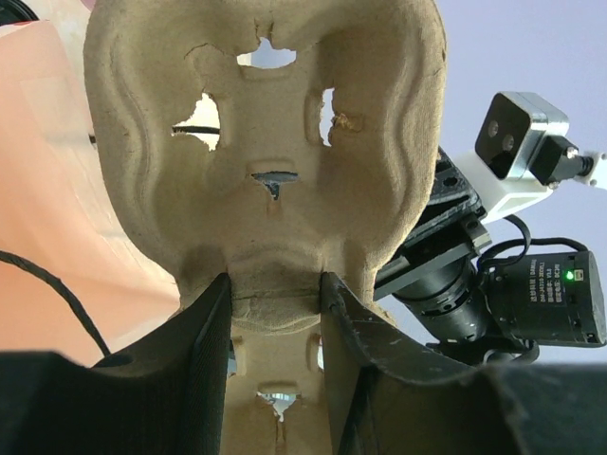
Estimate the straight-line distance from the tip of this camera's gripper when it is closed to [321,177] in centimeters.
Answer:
4.2

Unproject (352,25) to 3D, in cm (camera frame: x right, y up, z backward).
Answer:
(1.5, 6.3, -12.8)

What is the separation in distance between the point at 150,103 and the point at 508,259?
0.844 feet

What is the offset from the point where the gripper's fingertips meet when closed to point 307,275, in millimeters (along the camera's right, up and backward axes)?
(11, 3, 5)

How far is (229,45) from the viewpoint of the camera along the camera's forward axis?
0.129 m

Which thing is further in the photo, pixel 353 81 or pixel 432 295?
pixel 432 295

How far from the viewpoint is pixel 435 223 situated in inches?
9.26

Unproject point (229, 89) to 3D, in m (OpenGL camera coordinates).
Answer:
(-0.026, 0.049, -0.144)

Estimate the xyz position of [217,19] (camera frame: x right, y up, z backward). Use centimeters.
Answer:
(-2.5, 6.1, -11.9)

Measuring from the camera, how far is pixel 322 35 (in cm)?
13.5

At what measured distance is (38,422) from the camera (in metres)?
0.032

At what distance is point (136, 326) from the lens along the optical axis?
0.322m

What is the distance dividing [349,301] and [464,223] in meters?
0.146

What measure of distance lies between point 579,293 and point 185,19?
256mm

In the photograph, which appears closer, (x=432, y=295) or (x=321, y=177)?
(x=321, y=177)

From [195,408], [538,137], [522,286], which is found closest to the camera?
[195,408]

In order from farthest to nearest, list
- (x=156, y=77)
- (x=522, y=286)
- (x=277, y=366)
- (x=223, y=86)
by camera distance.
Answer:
(x=522, y=286) → (x=277, y=366) → (x=223, y=86) → (x=156, y=77)

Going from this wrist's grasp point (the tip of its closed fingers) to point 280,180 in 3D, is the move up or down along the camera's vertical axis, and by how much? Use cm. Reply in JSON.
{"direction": "up", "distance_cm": 3.7}

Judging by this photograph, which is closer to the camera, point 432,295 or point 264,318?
point 264,318

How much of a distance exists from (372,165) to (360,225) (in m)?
0.021

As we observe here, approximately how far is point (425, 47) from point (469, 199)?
0.425 feet

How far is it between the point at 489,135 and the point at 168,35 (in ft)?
0.671

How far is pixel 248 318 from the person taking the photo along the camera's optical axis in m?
0.146

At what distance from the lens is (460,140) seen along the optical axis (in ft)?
2.501

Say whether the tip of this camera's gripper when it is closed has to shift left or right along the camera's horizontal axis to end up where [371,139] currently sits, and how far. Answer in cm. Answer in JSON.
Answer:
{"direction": "right", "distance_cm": 3.2}

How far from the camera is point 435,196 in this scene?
22.9 cm

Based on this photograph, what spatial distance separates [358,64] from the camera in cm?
13.4
